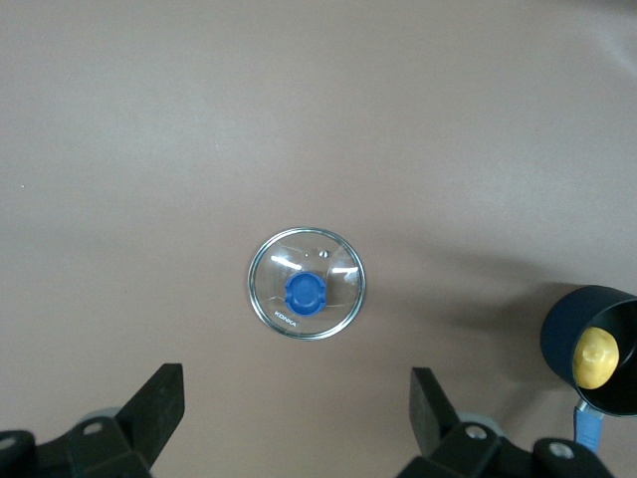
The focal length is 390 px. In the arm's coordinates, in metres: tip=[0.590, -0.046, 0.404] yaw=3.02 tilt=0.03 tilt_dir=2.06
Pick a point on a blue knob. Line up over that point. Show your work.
Blue knob: at (304, 288)
Where the gripper would land: (310, 254)
Gap right in the picture ≈ -0.008 m
Gap up in the picture ≈ -0.036 m
Picture right, in the arm's axes = (cos(yaw), sin(yaw)) = (cos(3.02), sin(3.02)) = (-0.993, 0.121)
Picture up, in the arm's axes = (-sin(yaw), cos(yaw)) = (-0.121, -0.993)
Move = gap right × picture right + gap up × picture up = -0.008 × (-0.993, 0.121) + (-0.036) × (-0.121, -0.993) = (0.012, 0.035) m
Goal = tip + move = (0.590, -0.046) + (0.012, 0.035) = (0.602, -0.011) m
Length of the move = √(0.012² + 0.035²) = 0.037 m
Already lined up (within 0.02 m)? 0.037 ≥ 0.02, so no
